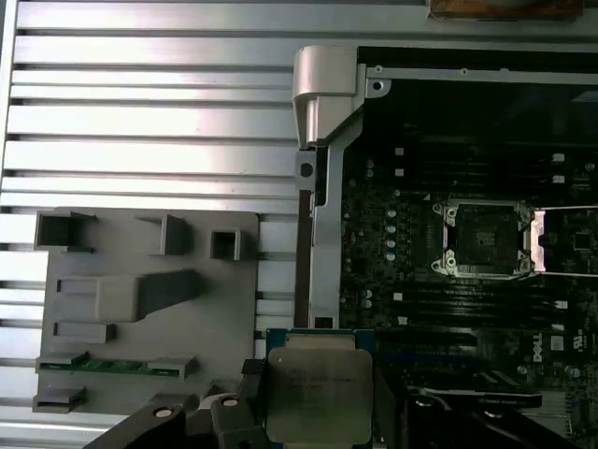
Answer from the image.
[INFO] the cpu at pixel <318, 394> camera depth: 0.150 m
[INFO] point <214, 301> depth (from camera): 0.374 m
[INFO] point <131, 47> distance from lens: 0.405 m
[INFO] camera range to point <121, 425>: 0.096 m
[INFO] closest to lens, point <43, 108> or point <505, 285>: point <505, 285>
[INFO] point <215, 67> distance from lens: 0.400 m
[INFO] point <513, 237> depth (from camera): 0.349 m
